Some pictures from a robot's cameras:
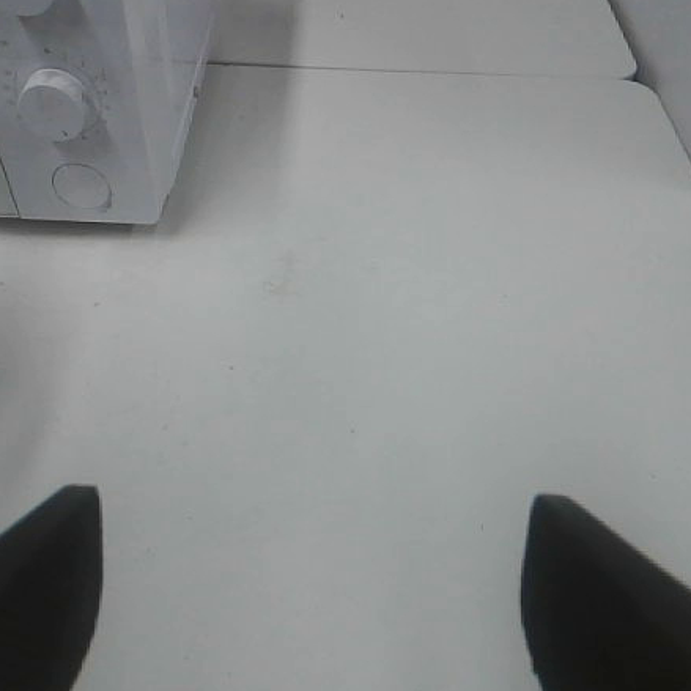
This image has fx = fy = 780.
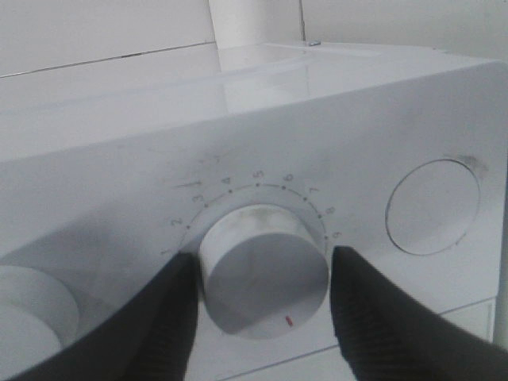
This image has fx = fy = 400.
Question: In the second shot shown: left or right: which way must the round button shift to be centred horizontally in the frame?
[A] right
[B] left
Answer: [B] left

